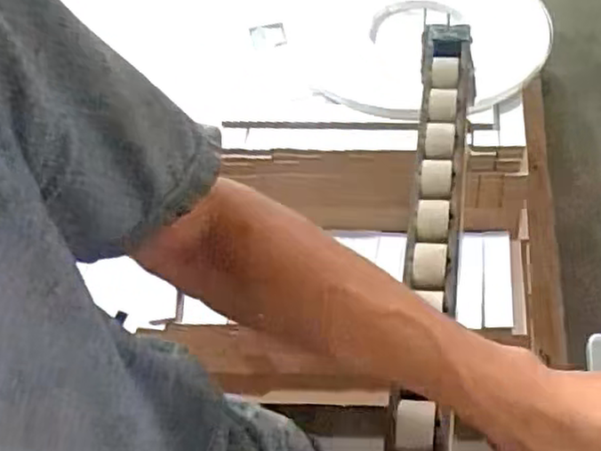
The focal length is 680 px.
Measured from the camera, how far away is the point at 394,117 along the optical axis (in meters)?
1.060

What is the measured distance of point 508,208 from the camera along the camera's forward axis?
3.764 feet

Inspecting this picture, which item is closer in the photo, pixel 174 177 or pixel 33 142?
pixel 33 142

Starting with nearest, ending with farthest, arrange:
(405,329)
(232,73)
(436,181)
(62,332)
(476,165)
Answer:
(62,332) → (405,329) → (436,181) → (476,165) → (232,73)

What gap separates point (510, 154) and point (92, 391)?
0.876m

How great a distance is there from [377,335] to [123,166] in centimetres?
16.3

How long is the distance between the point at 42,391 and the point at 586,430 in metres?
0.243

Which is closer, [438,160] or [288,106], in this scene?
[438,160]

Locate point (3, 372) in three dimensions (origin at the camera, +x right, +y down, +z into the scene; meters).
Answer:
(-0.091, 0.046, 0.238)

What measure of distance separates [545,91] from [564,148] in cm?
15.6

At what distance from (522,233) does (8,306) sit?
3.458 feet

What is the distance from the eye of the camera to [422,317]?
38.4cm

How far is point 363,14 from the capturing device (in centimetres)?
123.7

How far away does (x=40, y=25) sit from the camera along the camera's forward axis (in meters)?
0.278

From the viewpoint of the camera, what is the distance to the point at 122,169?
32.8 cm

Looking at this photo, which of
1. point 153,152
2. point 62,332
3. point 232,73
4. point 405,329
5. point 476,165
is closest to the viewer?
point 62,332

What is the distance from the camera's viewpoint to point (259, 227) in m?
0.409

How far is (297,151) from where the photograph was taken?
1093 millimetres

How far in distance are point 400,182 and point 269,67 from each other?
0.321 meters

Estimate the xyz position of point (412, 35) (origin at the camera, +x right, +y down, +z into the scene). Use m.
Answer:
(0.205, -0.339, 1.200)

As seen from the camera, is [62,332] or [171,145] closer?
[62,332]

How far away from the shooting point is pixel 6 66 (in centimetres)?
26.0

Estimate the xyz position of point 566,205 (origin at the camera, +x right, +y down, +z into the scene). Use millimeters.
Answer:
(632, -49, 1531)
